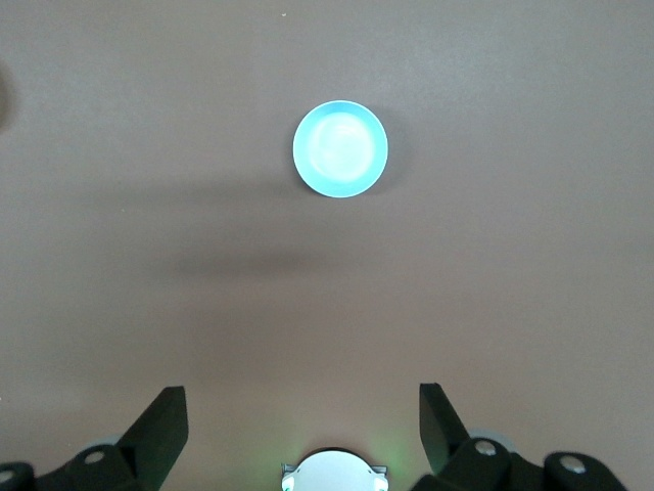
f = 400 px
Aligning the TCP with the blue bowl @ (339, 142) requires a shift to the right.
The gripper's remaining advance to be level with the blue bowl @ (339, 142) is 0.38 m.
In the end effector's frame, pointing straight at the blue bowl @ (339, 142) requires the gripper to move up.
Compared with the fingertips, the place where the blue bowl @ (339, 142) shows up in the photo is higher.
